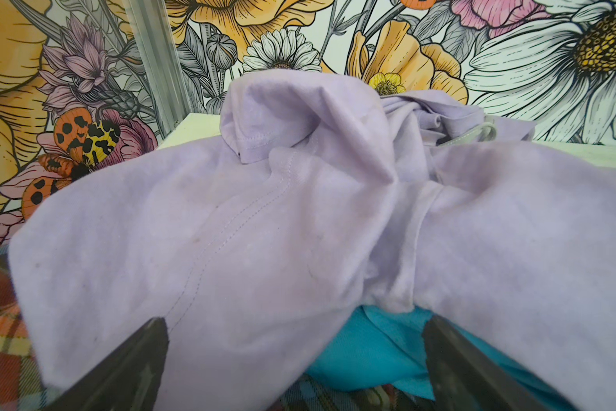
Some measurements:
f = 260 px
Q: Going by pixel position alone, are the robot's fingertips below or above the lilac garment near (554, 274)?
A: Below.
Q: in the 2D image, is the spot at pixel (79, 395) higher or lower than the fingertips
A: Lower.
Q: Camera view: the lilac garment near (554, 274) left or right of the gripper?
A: Right.
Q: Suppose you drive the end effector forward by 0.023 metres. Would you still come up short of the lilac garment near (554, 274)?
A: No.
